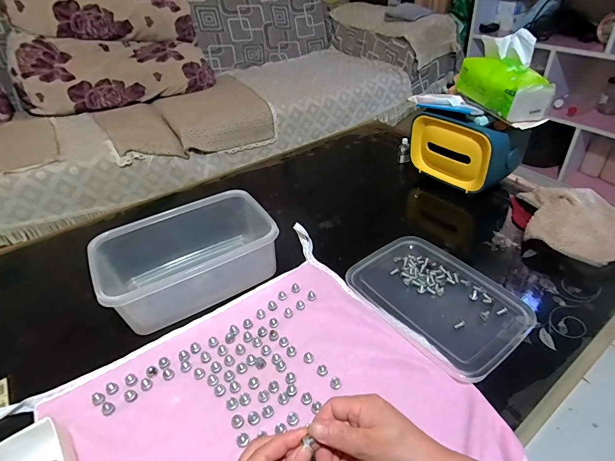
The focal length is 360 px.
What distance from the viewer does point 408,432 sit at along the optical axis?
0.291m

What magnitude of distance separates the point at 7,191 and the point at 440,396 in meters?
1.196

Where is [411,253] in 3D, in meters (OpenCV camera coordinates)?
(0.171, 0.038, 0.571)

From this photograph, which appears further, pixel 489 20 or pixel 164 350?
pixel 489 20

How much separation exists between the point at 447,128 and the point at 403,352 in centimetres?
43.7

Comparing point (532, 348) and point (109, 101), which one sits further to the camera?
point (109, 101)

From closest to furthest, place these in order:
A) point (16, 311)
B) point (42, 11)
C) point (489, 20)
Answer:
point (16, 311)
point (42, 11)
point (489, 20)

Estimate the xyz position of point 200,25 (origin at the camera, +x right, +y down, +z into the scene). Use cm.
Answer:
(-52.5, -103.2, 187.9)

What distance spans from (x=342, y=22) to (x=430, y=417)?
7.618 feet

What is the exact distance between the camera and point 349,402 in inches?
12.70

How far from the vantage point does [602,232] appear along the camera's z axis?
53.3cm

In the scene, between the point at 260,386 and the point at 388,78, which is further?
the point at 388,78

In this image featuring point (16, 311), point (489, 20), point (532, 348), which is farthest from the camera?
point (489, 20)

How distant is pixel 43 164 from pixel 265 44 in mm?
1378

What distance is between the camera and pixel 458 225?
74.6 cm

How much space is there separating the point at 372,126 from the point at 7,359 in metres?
0.909

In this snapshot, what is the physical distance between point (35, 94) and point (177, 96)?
47.4cm

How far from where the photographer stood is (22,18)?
1404 millimetres

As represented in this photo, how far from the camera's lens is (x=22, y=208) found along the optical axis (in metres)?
1.091

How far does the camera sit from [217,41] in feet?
6.306

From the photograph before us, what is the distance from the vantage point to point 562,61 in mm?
1890

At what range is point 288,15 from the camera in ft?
6.988

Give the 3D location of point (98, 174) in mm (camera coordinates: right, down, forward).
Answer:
(-616, -169, 1151)
